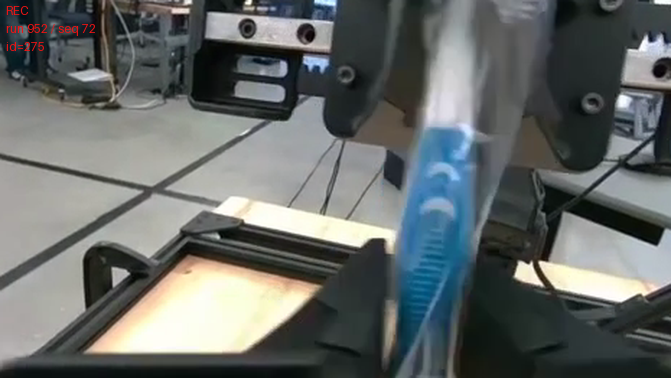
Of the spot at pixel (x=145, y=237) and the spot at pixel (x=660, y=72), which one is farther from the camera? The spot at pixel (x=145, y=237)
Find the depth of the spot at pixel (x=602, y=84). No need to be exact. Roughly 0.11 m
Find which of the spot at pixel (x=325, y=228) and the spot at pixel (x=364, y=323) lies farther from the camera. The spot at pixel (x=325, y=228)
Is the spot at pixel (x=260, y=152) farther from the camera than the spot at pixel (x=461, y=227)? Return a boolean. True
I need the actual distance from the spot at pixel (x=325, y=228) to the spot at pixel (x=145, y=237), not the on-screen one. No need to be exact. Roughly 1.72 m
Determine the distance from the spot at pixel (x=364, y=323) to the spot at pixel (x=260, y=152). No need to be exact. Roughly 3.33 m
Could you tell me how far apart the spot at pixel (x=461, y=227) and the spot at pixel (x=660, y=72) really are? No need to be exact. Roughly 0.09 m
